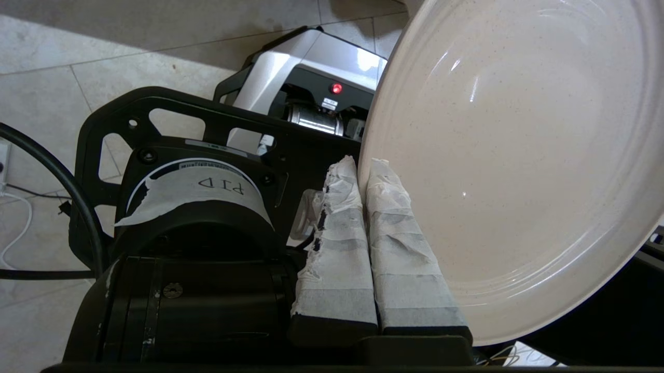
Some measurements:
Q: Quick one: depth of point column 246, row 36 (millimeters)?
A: Approx. 1007 mm
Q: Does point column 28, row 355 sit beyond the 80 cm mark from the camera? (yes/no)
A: Yes
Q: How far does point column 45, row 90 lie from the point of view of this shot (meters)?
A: Approx. 0.898 m
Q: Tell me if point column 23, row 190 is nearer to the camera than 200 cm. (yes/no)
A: Yes
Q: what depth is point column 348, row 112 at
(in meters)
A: Approx. 0.986 m
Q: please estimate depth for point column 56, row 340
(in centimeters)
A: Approx. 120.5 cm
